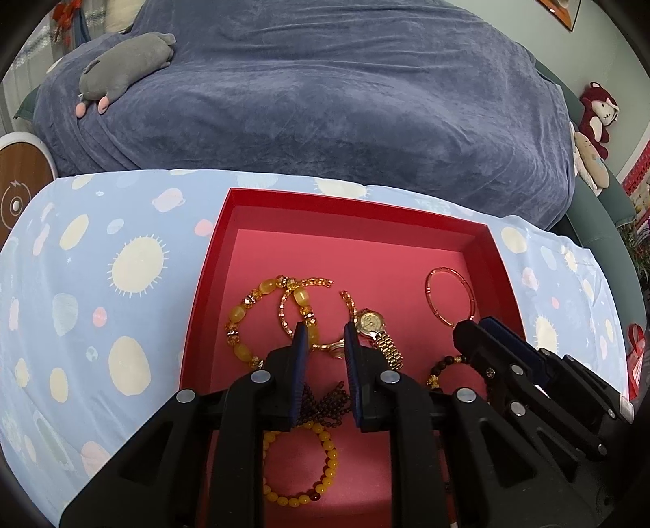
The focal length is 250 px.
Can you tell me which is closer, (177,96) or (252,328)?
(252,328)

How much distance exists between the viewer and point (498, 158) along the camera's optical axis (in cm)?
61.4

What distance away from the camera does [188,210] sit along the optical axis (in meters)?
0.223

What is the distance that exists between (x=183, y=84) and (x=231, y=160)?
313 mm

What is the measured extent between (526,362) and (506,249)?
0.234 m

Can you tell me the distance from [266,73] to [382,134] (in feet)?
1.322

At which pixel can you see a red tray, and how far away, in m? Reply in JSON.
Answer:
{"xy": [203, 284], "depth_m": 0.139}

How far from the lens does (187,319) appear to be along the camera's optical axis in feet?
0.552

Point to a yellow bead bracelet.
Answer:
[301, 467]

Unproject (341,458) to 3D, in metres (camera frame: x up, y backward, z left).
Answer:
(-0.132, -0.132, -0.011)

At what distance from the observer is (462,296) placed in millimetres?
216

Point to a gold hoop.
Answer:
(329,347)

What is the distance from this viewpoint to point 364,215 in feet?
0.667

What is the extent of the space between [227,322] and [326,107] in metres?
0.583

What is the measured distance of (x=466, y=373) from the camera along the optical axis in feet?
0.575

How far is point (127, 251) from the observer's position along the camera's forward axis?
18.7 centimetres

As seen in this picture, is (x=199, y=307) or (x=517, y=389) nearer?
(x=517, y=389)

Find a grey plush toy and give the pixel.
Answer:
(126, 65)

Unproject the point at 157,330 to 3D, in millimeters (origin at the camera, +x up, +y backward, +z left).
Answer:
(-51, -158, 131)

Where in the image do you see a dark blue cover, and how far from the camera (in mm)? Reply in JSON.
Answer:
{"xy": [325, 81], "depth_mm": 569}

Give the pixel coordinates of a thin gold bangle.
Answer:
(449, 297)

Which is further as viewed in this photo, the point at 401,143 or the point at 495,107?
the point at 495,107

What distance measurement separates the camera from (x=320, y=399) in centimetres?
15.1
